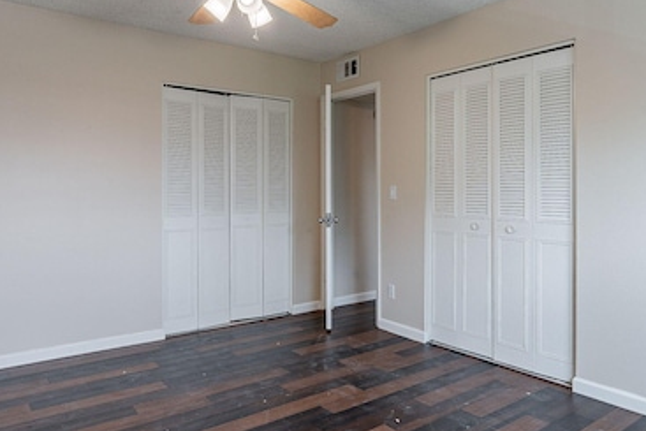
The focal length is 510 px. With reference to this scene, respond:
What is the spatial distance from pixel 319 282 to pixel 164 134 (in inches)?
81.5

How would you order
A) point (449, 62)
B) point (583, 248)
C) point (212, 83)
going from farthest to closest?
point (212, 83)
point (449, 62)
point (583, 248)

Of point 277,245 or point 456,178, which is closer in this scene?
point 456,178

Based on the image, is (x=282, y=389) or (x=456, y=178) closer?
(x=282, y=389)

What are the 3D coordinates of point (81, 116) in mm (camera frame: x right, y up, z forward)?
(-1756, 735, 3975)

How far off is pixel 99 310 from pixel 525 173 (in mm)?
3276

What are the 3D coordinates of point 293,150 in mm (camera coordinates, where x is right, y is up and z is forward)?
(-271, 642, 5051)

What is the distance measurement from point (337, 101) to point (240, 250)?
5.96 feet

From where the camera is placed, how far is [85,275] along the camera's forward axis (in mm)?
4043

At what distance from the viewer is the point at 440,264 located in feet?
13.1

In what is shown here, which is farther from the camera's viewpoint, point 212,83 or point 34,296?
point 212,83

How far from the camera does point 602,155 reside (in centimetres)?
282

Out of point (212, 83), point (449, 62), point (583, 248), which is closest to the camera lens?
point (583, 248)

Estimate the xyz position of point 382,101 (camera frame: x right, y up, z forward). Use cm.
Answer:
(53, 100, 440)

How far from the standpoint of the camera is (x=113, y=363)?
3.81 metres

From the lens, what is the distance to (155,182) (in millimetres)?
4310

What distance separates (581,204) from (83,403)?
10.2 feet

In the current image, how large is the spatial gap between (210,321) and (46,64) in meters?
2.38

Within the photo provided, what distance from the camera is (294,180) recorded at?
5.09 meters

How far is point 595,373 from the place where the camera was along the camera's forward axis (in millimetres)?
2909

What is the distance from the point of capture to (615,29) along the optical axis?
2732 millimetres

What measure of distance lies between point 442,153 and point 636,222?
1.56 metres

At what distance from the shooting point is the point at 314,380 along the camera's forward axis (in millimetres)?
3334
